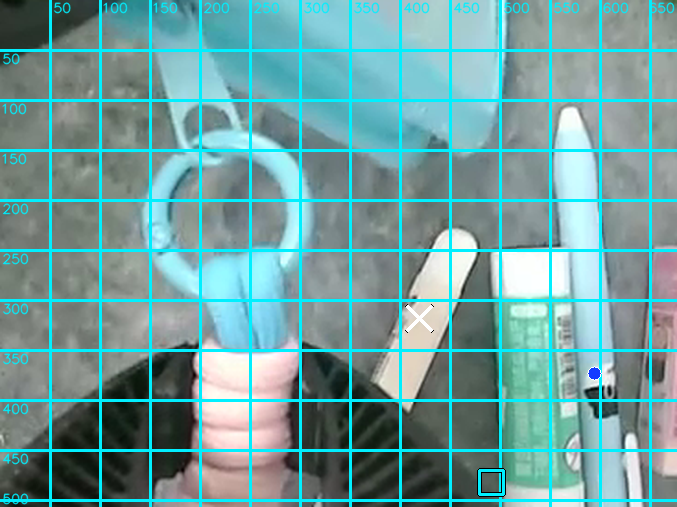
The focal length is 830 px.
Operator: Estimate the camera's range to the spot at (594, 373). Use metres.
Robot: 0.223
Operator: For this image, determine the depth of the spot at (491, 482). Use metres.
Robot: 0.227
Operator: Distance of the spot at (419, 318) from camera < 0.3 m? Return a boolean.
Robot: true
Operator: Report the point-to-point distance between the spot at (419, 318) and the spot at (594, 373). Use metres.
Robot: 0.048
